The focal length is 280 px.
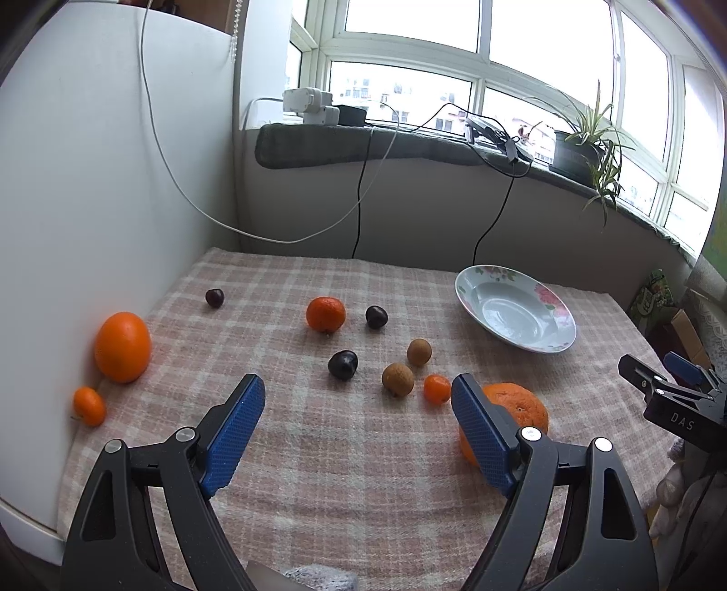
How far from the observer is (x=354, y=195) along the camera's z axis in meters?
0.482

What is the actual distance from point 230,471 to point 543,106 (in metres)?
1.595

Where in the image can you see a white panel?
[91, 182]

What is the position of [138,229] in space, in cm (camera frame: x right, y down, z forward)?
(-25.9, -8.6, 24.6)

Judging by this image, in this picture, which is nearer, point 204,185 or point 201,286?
point 201,286

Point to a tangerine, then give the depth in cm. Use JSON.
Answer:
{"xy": [325, 313], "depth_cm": 27.8}

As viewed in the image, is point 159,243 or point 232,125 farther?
point 232,125

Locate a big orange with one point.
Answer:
[515,407]

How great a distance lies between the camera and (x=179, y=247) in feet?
1.119

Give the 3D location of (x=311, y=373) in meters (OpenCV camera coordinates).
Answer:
(-0.044, 0.066, 0.251)

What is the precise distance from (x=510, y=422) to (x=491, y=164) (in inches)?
19.77

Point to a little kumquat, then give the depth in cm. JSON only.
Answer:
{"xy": [437, 388], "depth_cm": 22.6}

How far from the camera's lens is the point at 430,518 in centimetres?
14.7

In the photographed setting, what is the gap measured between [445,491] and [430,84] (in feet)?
4.461

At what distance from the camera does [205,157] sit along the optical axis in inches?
14.06

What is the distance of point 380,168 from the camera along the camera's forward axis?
454 millimetres

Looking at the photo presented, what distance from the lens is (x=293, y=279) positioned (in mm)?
369

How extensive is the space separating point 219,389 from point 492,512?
0.811ft

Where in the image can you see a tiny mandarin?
(89,405)

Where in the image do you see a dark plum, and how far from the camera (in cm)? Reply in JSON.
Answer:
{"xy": [376, 317], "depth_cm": 29.9}

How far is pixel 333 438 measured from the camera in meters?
0.198

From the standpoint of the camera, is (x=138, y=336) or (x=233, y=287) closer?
(x=138, y=336)

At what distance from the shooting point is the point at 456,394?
0.104 m
